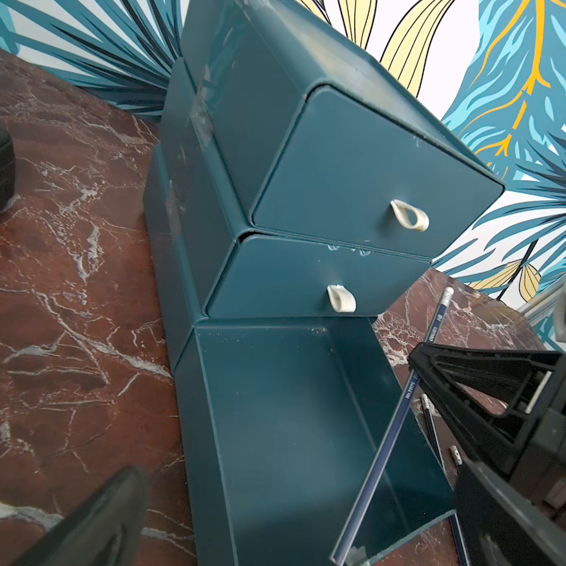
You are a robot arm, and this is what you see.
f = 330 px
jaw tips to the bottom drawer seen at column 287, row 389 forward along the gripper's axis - 0.17m
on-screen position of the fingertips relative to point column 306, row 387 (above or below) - below
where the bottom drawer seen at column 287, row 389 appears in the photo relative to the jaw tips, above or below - above
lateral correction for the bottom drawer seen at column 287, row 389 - left
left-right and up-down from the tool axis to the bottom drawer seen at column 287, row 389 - left: 0.01m and down: 0.13m
